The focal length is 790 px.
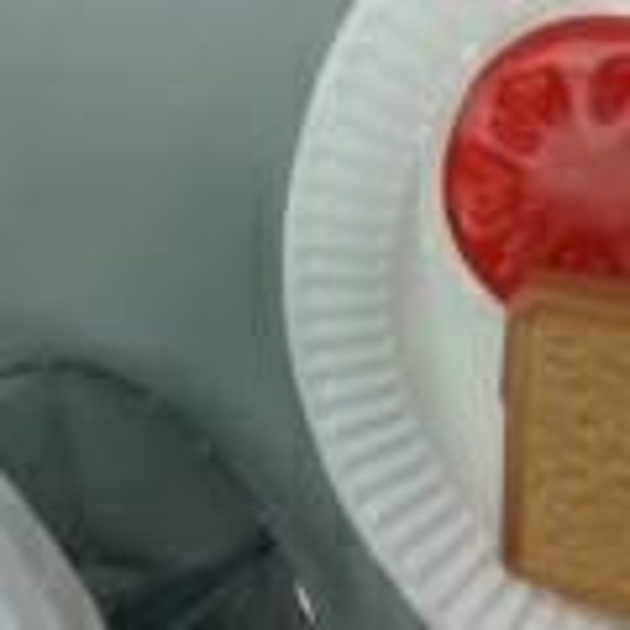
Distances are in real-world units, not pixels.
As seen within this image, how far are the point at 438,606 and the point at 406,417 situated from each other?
0.169ft

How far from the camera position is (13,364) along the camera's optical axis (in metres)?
0.340

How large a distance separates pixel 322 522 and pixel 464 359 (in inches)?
3.17

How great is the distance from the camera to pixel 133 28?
0.267 meters

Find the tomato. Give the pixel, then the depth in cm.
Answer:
[553,144], 16.6 cm

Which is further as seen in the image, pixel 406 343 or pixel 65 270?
pixel 65 270

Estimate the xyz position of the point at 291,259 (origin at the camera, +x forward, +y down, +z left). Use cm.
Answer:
(22.4, -2.3, 1.4)

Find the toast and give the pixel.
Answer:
(569, 448)

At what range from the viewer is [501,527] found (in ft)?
0.631

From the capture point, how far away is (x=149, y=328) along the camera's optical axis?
0.952 feet

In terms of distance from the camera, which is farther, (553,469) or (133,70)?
(133,70)

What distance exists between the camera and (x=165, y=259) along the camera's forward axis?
0.279 metres

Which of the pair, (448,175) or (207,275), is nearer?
(448,175)

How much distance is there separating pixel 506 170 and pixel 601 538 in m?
0.083

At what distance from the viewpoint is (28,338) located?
1.084 ft

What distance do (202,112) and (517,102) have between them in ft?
0.405

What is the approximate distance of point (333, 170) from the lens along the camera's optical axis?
0.699ft

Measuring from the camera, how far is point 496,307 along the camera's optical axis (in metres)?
0.208

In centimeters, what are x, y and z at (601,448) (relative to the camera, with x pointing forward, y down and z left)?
(16.7, 2.3, -5.4)
